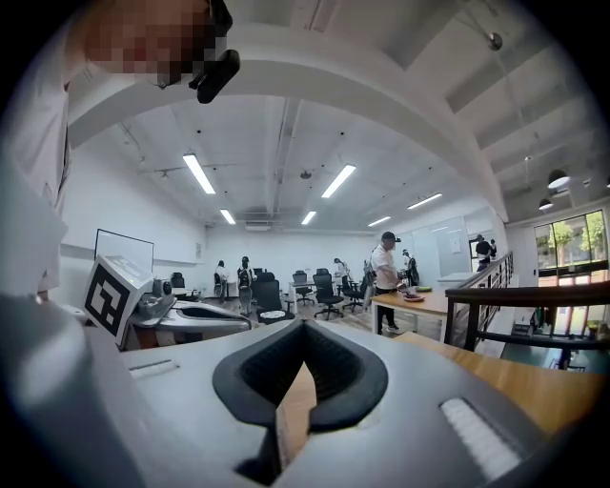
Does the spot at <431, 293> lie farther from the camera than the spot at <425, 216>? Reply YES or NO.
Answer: NO.
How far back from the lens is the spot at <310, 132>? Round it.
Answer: 2.3 m.
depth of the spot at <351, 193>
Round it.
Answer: 4.7 m.
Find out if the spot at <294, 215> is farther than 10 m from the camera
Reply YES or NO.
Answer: NO.
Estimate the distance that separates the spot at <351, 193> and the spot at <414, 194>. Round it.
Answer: 2.4 m.
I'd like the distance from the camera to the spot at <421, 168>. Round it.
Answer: 3.1 m.
